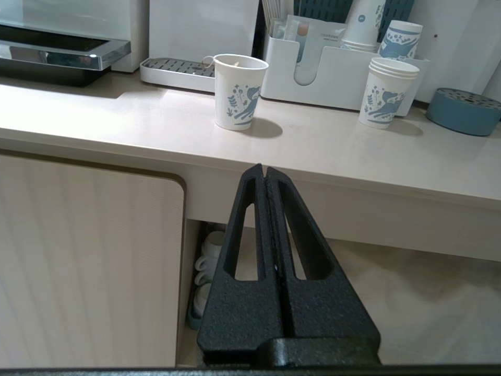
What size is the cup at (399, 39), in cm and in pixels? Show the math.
Actual span ≈ 5.4 cm
Edge pixels: (384, 35), (416, 45)
Span in pixels = sqrt((416 - 384)^2 + (45 - 35)^2) = 34 px
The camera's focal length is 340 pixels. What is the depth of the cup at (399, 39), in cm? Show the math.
Distance = focal length * actual span / span in pixels = 340 * 5.4 / 34 = 54.0 cm
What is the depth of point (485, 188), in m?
0.440
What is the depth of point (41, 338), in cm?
63.6
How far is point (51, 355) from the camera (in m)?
0.667
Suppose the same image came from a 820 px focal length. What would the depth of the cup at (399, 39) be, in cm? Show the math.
Distance = focal length * actual span / span in pixels = 820 * 5.4 / 34 = 130.2 cm
